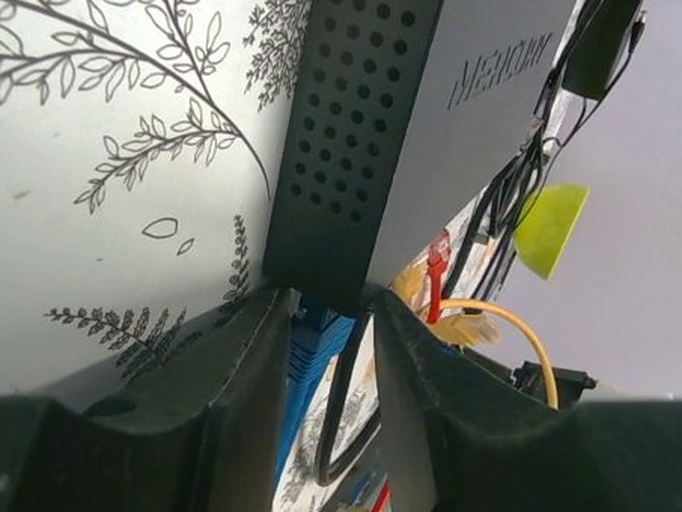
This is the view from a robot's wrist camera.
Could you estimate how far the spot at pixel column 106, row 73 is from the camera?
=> 74 millimeters.
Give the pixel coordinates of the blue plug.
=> column 312, row 344
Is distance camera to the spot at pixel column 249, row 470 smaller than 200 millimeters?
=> Yes.
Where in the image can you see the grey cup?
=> Not found.
